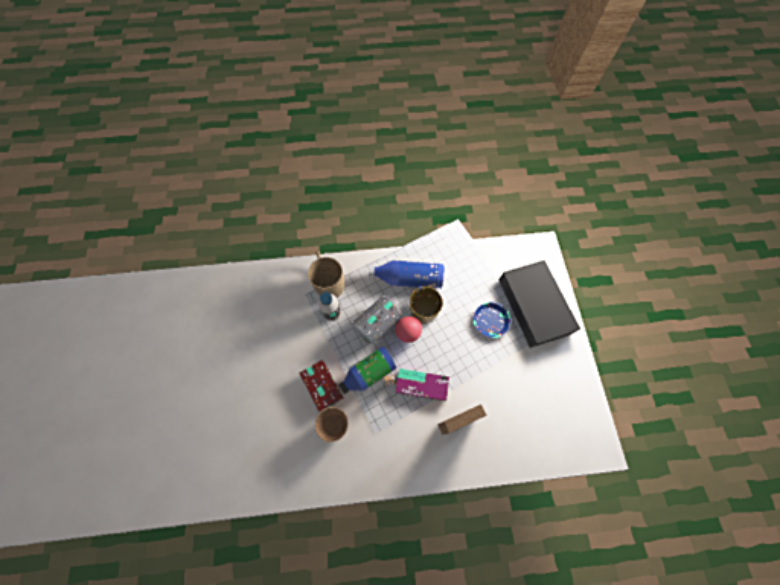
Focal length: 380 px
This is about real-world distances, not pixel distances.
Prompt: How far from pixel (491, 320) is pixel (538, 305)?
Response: 122 millimeters

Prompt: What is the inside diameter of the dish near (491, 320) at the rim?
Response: 92 millimeters

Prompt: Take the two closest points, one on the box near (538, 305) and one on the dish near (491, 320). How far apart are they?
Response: 19 millimeters

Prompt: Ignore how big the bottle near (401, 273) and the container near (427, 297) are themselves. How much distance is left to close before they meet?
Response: 13 millimeters

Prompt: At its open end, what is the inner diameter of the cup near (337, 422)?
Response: 70 millimeters

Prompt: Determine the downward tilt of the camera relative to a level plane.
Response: 68 deg

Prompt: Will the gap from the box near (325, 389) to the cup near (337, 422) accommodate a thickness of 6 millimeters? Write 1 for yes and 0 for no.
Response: 1

